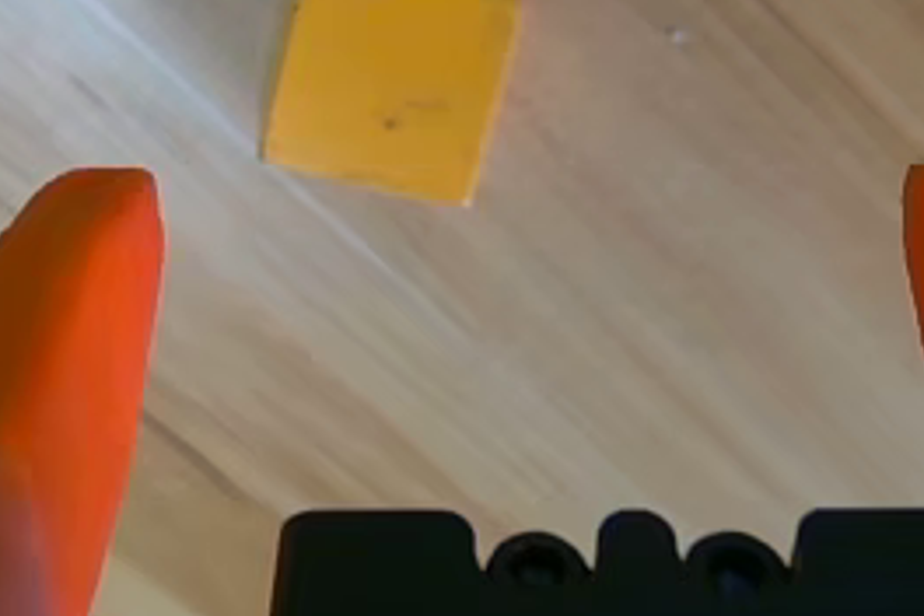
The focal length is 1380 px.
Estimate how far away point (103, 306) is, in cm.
12.7
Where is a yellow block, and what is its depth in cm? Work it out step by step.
Location: (397, 47)
Edge pixels: (287, 40), (501, 91)
Apparent size = √((501 - 287)² + (91 - 40)²) = 220 px
Actual size ≈ 3.9 cm
Distance = focal length × actual size / apparent size = 1380 × 3.9 / 220 = 24.5 cm
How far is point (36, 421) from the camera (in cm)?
11.0
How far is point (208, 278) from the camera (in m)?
0.29
